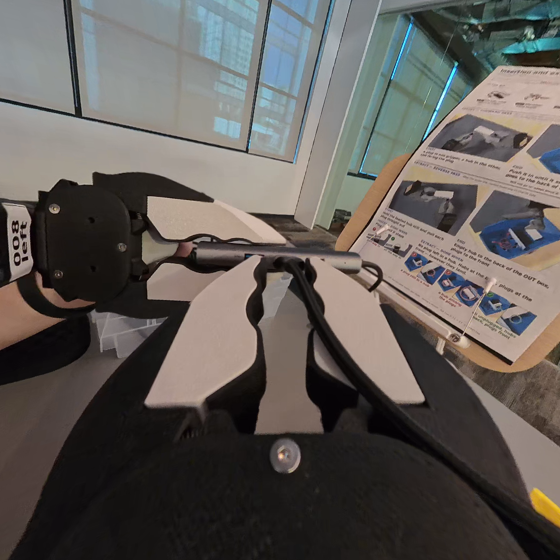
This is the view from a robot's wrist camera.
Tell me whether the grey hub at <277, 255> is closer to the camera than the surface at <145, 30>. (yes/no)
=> Yes.
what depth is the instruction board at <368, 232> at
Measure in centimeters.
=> 47.2 centimeters.
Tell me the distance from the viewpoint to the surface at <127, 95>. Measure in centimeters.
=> 220.9 centimeters.
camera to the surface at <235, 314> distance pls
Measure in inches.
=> 3.6 inches.
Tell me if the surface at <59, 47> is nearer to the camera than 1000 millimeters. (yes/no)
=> No.
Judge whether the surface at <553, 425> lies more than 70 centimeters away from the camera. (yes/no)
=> Yes.
